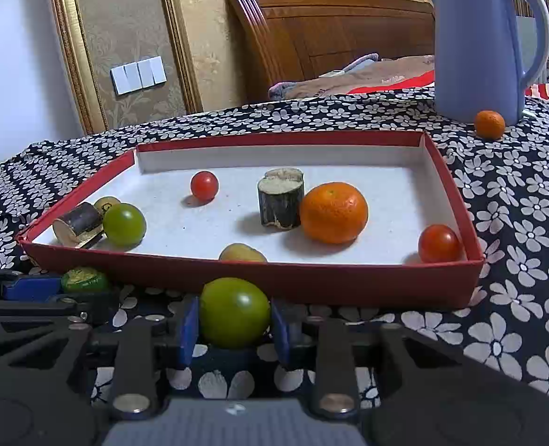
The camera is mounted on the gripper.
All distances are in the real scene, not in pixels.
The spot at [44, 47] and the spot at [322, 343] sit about 1.179 m from each other.
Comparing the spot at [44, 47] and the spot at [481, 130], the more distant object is the spot at [44, 47].
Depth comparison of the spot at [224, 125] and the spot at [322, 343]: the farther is the spot at [224, 125].
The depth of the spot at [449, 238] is 0.189 m.
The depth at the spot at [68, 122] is 0.957 m.
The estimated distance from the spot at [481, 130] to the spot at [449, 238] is 0.283 m.
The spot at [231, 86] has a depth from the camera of 1.265 m.
